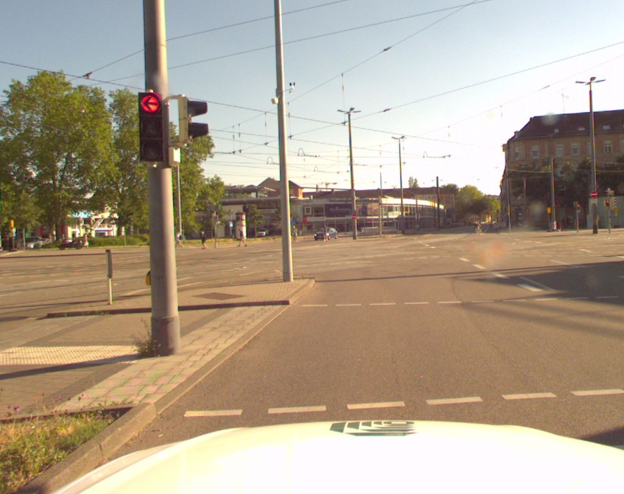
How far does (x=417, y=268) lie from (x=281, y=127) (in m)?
7.49

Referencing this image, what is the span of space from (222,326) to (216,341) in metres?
1.17

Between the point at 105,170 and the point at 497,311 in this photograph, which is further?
the point at 105,170

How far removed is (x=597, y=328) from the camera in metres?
7.26

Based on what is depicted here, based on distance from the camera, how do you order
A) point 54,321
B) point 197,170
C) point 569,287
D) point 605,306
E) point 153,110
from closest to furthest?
point 153,110, point 605,306, point 54,321, point 569,287, point 197,170

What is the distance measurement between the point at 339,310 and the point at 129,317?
3.82 meters

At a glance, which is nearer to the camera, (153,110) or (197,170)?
(153,110)

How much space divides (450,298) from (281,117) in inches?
259

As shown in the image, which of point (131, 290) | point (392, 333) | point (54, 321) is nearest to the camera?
point (392, 333)

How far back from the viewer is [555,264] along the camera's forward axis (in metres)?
18.2

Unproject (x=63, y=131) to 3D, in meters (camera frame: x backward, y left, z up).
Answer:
(-55.51, 25.02, 11.80)

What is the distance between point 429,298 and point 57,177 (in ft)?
205

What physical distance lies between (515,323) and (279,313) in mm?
4055

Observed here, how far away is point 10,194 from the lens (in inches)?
2209

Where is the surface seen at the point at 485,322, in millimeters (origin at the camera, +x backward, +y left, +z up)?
(-8059, -2815, -1190)

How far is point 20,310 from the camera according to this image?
11.6m

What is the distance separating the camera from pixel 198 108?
21.4ft

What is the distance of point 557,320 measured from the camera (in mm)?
8083

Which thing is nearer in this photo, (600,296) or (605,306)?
(605,306)

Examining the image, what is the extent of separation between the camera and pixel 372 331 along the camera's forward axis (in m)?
7.65

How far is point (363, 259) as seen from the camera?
23415 millimetres

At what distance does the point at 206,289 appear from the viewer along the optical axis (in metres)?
12.9

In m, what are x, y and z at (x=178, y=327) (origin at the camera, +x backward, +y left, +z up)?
(-6.65, 1.61, -0.98)
